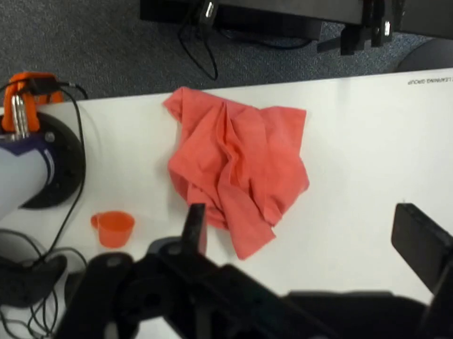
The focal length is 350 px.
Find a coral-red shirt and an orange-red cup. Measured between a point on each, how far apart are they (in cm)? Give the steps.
Coral-red shirt: pixel (243, 156), depth ≈ 48.7 cm
Orange-red cup: pixel (115, 229), depth ≈ 56.5 cm
Gap across the image ≈ 23.7 cm
Depth gap = 56.5 − 48.7 = 7.8 cm
Distance = √(gap across the image² + depth gap²) = √(23.7² + 7.8²) = 25.0 cm
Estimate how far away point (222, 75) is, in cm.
133.0
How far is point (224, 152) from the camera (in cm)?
49.4
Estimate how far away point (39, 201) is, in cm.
55.8
